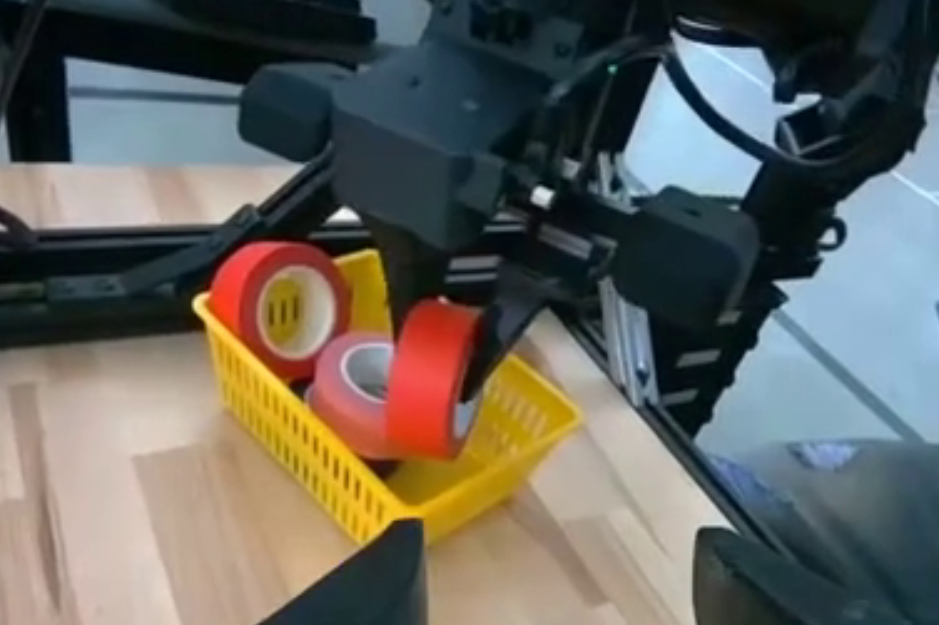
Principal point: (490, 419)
### I need the 3D location of the red tape roll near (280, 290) in the camera's coordinate frame (x right, y down, z forward). What is it in centimetres?
[-8.9, -5.4, 34.0]

